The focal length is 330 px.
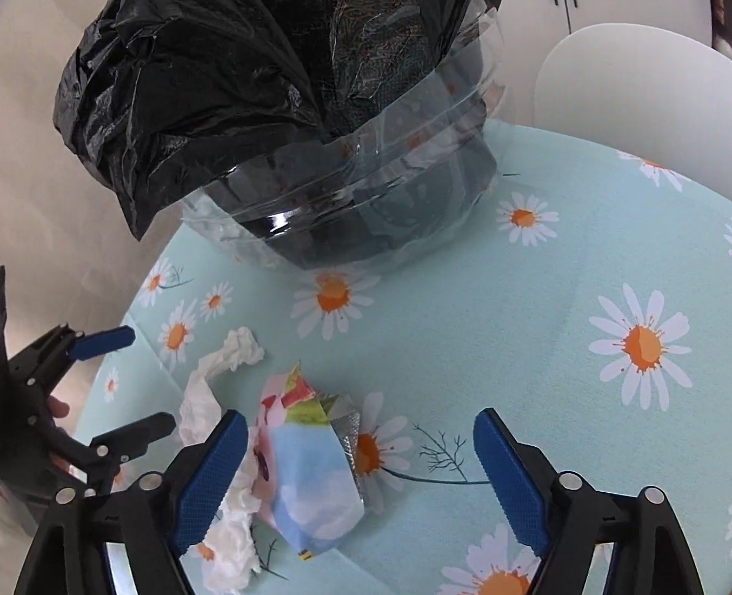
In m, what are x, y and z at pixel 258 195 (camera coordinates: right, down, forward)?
(-0.040, -0.039, 0.118)

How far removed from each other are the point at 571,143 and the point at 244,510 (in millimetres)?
308

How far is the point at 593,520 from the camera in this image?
0.153 ft

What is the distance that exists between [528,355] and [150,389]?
0.298m

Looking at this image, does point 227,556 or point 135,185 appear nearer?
point 135,185

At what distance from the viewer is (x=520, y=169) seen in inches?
7.95

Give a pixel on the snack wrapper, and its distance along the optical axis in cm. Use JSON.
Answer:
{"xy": [312, 469], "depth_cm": 12.2}

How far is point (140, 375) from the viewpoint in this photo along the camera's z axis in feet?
0.860

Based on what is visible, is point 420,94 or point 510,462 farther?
point 420,94

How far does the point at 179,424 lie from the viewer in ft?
0.696

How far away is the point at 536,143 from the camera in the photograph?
208mm

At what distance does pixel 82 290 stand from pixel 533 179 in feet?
2.080

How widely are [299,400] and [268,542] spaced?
105 mm

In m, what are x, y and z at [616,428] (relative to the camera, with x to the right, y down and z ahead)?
(0.117, 0.057, 0.113)

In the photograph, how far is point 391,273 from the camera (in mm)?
201

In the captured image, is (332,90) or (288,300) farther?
(288,300)

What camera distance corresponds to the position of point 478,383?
0.151m

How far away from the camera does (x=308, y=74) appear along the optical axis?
7.7 centimetres
